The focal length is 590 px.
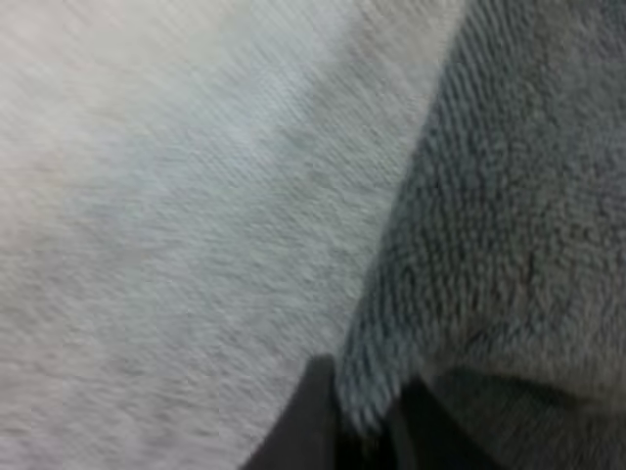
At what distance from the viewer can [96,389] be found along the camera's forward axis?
0.618ft

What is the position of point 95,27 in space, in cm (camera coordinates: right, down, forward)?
(-7.9, -7.4, 20.5)

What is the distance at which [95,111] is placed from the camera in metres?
0.201

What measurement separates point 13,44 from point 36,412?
12.0 centimetres

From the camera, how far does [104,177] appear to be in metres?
0.198

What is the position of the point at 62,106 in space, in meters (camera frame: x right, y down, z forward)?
(-0.087, -0.046, 0.199)

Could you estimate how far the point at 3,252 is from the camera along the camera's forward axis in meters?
0.189

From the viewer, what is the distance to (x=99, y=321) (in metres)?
0.192

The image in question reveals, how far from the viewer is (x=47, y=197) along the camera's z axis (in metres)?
0.194

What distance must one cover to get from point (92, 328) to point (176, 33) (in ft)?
0.345

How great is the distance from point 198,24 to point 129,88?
0.111 feet

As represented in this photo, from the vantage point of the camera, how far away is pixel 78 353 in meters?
0.189

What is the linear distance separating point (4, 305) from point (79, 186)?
0.044 metres

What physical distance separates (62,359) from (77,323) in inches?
0.47

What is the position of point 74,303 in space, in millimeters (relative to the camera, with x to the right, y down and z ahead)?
(-80, 18, 191)

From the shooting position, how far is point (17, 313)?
187mm

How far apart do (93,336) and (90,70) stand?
0.089 meters

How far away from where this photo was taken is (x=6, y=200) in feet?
0.628
